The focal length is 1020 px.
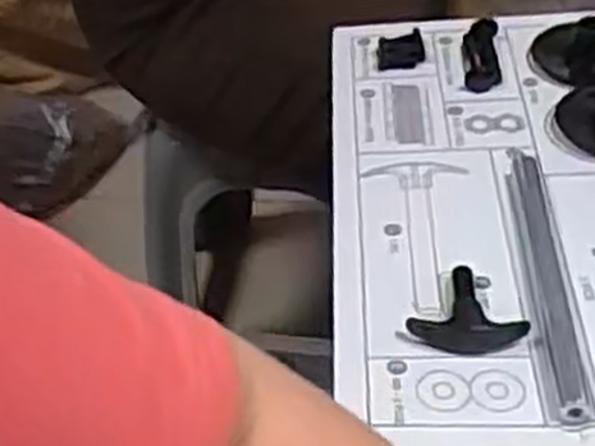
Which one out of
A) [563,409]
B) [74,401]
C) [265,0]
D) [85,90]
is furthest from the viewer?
[85,90]

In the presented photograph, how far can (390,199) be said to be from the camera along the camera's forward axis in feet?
1.955

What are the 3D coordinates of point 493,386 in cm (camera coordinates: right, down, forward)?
(9.1, 7.7, 48.7)

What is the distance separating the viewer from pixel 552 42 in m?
0.711

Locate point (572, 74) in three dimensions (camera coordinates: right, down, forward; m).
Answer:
(0.178, -0.097, 0.680)

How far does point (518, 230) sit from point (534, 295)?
0.163 ft

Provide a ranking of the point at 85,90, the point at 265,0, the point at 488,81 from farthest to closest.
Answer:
the point at 85,90
the point at 265,0
the point at 488,81

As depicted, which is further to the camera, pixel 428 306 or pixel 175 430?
pixel 428 306

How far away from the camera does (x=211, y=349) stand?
301 mm

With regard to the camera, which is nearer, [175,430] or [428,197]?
[175,430]

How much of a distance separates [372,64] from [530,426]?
1.032 ft

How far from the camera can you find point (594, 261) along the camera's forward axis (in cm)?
55.1

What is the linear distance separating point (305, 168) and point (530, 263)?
0.485m

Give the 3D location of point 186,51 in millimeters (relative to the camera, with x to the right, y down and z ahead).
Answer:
(-101, -156, 920)

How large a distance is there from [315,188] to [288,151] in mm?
91

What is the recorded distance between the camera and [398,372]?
50.0 centimetres

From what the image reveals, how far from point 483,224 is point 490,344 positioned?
9.0cm

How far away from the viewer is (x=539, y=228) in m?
0.572

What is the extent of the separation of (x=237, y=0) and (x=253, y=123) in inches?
4.78

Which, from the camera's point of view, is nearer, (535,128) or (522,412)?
(522,412)

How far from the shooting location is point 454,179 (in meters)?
0.612

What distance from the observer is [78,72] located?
6.728ft

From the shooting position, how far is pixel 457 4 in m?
0.764
